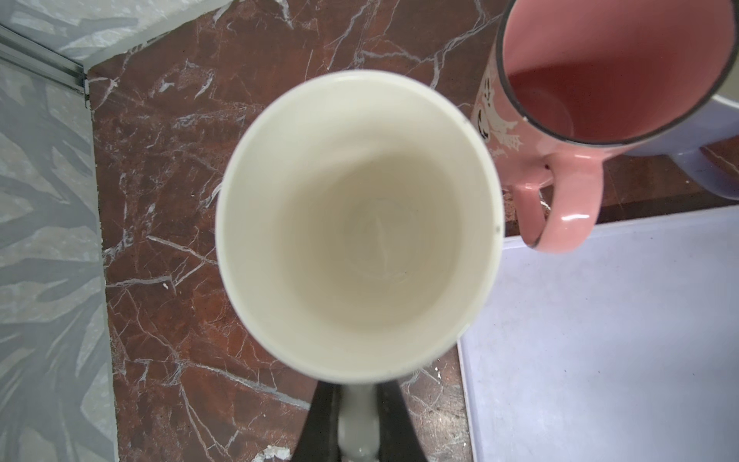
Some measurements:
In the real scene, the pink mug at (x=599, y=76) and the point at (x=466, y=41) are separated by 11 centimeters, point to point.
As the crow flies, the point at (x=168, y=16) to the point at (x=425, y=429) is 53 centimeters.
Measured point to point, the point at (x=153, y=156) and the point at (x=189, y=195) are 7 centimeters apart.
Between the point at (x=189, y=195) and the pink mug at (x=599, y=76), the one more in the foreground is the pink mug at (x=599, y=76).
Measured point to point, the point at (x=550, y=19) and the point at (x=205, y=80) are 34 centimeters apart.
The point at (x=466, y=41) has a depth from the camera of 24 centimeters.
The range offset of the point at (x=153, y=156) beyond the point at (x=550, y=19) is 17 centimeters.
From the look of it, the point at (x=168, y=16) is 33 centimeters from the camera.
